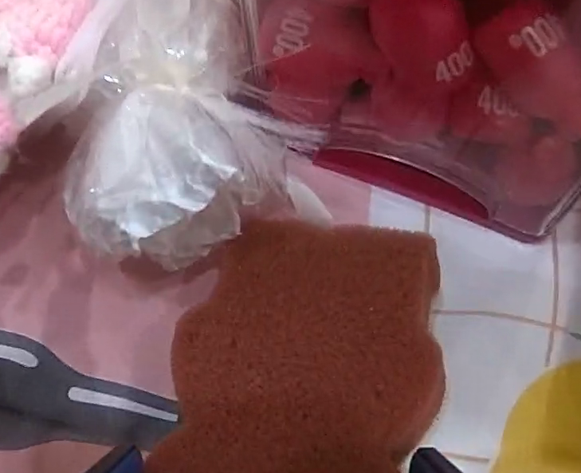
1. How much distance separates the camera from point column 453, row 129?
Along the camera's viewing axis, point column 453, row 129 is 0.18 meters out.
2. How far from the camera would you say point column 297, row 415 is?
From the lens, point column 297, row 415 is about 0.13 meters away.
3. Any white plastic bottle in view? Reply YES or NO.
NO
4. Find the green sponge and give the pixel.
I can't see the green sponge here.
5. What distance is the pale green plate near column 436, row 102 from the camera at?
No pale green plate in view, so I can't say.
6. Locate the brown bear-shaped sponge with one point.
column 304, row 386
